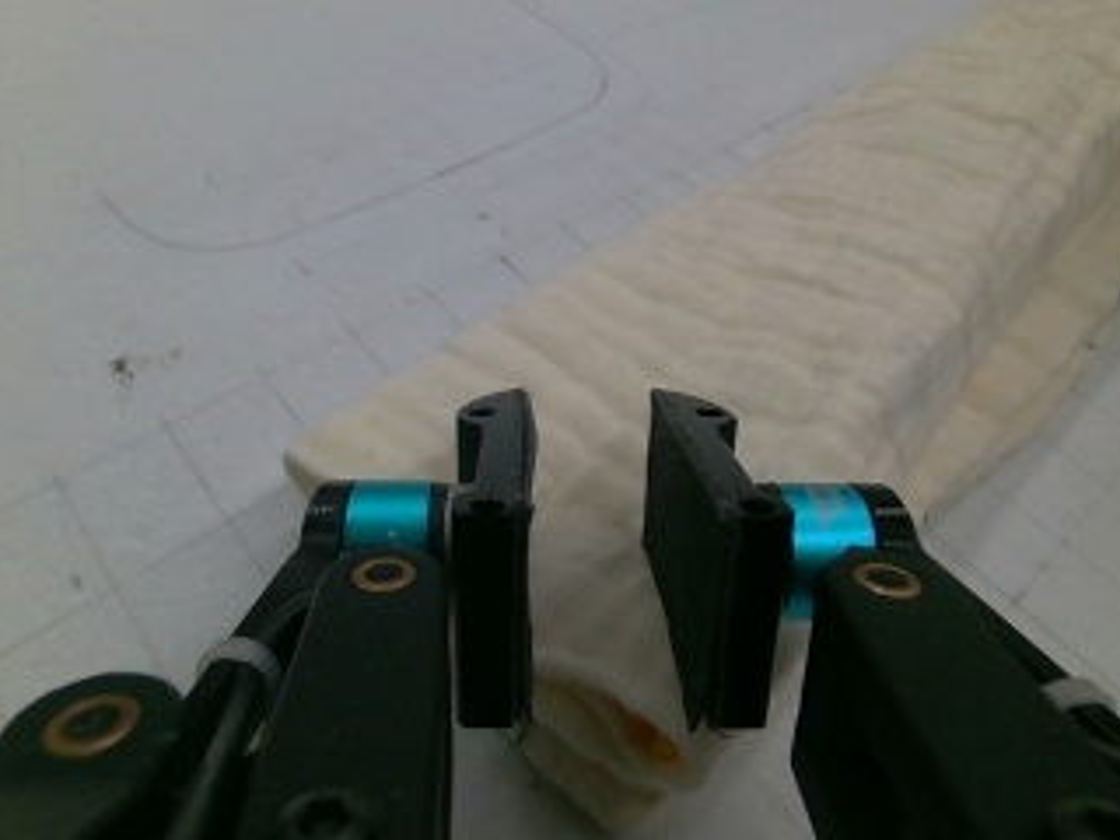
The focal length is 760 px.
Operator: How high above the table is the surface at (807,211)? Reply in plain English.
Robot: It's 1.8 centimeters up.
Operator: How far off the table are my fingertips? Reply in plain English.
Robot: I'd estimate 2.3 centimeters.
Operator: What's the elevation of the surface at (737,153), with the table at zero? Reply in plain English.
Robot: Its height is 0.0 centimeters.
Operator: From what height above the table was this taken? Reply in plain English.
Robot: It's 11.8 centimeters up.
